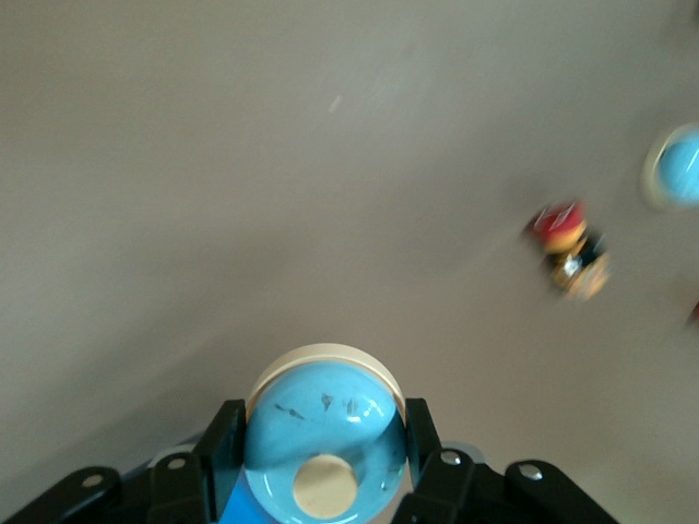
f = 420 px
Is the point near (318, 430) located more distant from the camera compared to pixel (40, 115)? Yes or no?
no
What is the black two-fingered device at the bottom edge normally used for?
Gripping and picking up objects
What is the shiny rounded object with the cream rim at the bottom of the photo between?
The two black gripper fingers
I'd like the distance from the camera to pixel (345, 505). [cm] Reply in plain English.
12.8 centimeters from the camera.
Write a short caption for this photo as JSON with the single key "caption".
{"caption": "A robot gripper above a plain surface with a few colourful objects"}
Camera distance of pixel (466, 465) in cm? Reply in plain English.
Depth: 10.9 centimeters.
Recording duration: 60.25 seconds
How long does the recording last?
60.25 seconds
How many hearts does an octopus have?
An octopus has three hearts.
